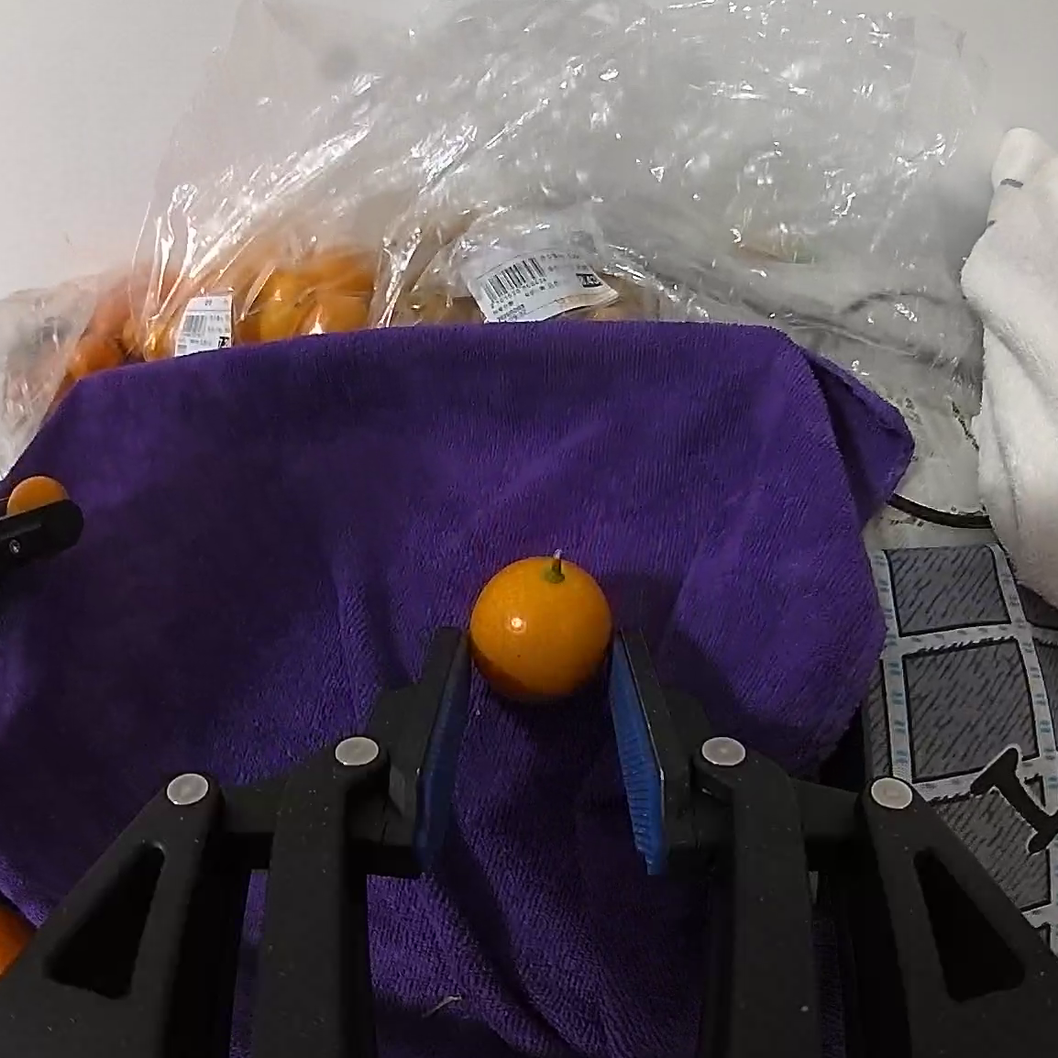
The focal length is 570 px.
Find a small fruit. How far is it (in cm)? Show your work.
Pixel: (540, 620)
Opposite edges: (470, 642), (609, 614)
Apparent span = √((609 − 470)² + (642 − 614)²) = 142 px
Real span ≈ 2.9 cm
Distance = focal length × real span ÷ apparent span = 570 × 2.9 ÷ 142 = 11.6 cm
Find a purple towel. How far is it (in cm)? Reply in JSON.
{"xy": [296, 508], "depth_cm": 18.0}
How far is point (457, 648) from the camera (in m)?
0.109
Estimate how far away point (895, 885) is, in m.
0.046
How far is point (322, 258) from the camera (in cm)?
25.3
